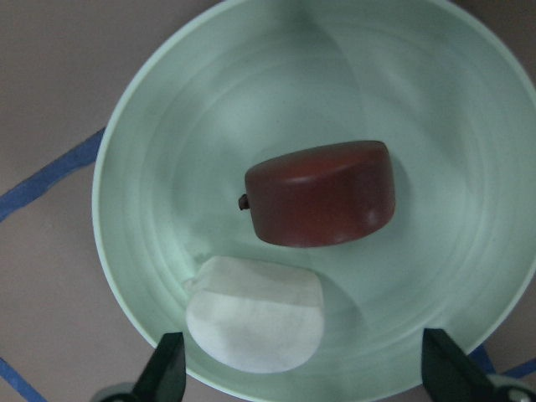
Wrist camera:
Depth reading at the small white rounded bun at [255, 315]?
169 mm
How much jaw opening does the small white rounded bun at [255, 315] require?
62 mm
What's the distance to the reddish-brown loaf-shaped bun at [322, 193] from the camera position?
145 mm
